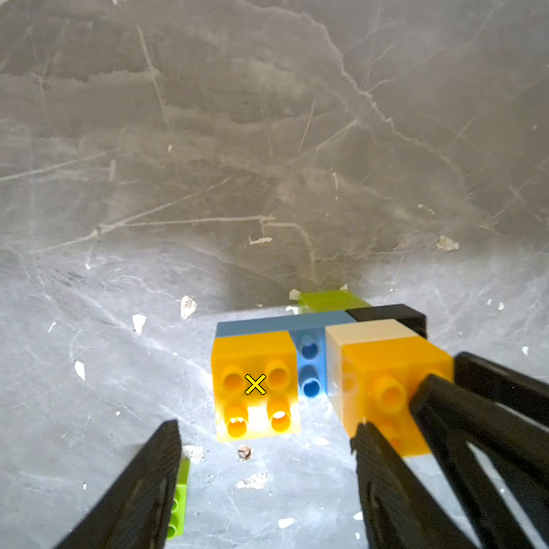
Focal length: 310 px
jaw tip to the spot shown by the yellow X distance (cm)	2
